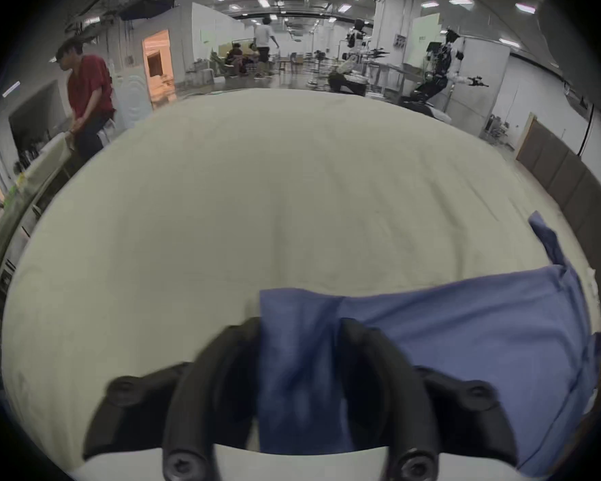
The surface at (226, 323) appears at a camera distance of 95 mm.
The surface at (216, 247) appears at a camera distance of 126 mm.
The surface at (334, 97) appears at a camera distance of 494 mm.
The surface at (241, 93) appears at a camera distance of 502 mm.
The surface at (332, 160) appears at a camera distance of 209 mm.
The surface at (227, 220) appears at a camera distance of 142 mm.
